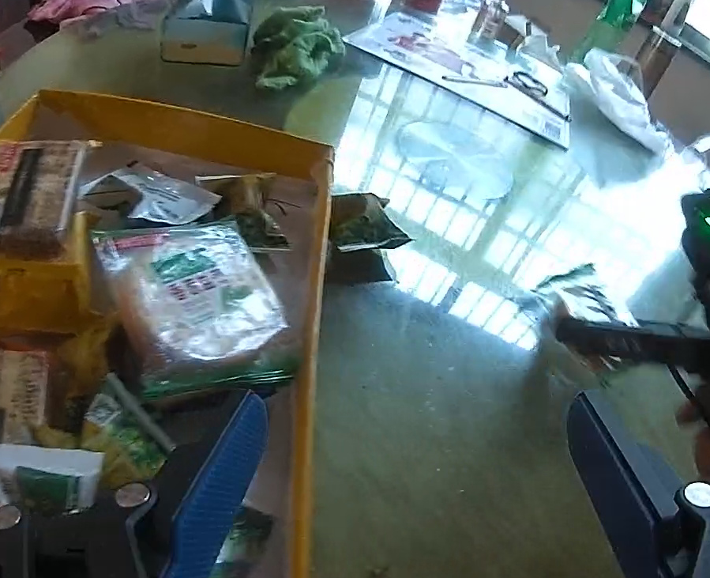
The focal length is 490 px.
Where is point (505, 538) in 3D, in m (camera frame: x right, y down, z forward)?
(0.084, 0.148, 0.249)

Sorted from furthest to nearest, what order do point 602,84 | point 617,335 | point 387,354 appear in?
point 602,84, point 387,354, point 617,335

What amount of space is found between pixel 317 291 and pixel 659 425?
0.297 m

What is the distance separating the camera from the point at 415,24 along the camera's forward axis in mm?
684

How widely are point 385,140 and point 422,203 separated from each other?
85mm

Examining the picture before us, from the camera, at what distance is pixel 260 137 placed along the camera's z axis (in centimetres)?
31.2

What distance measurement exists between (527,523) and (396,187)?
0.907 feet

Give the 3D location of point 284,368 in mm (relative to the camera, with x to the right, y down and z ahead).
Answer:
(-33, 36, 222)

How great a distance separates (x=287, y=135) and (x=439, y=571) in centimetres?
28.1

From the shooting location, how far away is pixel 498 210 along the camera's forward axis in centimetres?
42.0

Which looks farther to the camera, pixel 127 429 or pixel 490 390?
pixel 490 390

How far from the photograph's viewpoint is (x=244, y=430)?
0.107 meters

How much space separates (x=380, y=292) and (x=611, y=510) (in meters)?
0.266

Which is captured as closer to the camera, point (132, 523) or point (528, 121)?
point (132, 523)

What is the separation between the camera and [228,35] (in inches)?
16.49

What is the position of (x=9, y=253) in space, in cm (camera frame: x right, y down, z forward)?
(-17.3, -1.5, 19.7)

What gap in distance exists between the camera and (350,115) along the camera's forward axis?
449 millimetres

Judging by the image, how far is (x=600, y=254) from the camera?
43.5cm

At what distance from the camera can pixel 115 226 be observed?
239mm

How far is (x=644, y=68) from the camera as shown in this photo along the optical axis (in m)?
0.713

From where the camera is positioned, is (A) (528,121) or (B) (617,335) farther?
(A) (528,121)

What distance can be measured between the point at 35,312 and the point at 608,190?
56.9cm

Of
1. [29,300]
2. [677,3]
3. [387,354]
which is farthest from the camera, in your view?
[677,3]
